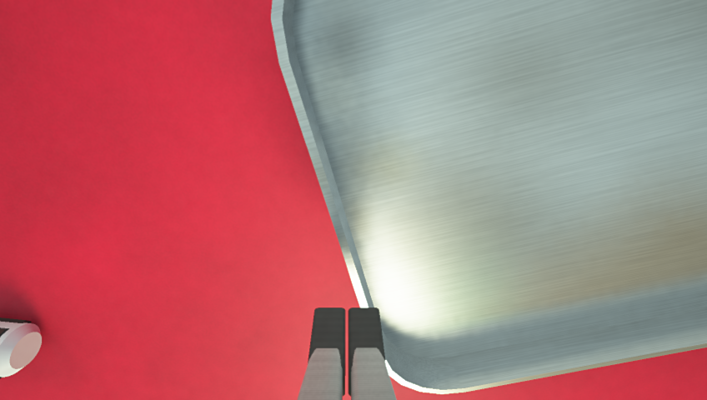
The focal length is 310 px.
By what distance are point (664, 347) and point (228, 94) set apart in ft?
0.631

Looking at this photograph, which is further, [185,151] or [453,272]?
[453,272]

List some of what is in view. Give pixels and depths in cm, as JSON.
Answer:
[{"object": "tray", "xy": [510, 177], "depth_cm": 10.9}]

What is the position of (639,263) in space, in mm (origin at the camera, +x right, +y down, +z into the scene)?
(116, 26, 127)

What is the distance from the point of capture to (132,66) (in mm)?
94

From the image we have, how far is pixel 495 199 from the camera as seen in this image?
0.370 feet

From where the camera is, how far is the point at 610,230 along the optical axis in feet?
0.392

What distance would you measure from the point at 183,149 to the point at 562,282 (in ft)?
0.506

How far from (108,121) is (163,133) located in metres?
0.017

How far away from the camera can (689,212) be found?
4.60 inches

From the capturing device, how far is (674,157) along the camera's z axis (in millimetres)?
107

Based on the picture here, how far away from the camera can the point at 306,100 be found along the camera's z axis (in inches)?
3.52

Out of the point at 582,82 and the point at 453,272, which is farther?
the point at 453,272

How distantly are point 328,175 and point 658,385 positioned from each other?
20.9 centimetres

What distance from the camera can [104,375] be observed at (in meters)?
0.152

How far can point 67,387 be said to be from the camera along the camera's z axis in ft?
0.508

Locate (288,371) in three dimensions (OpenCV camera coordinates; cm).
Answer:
(-3.2, 8.4, 15.4)
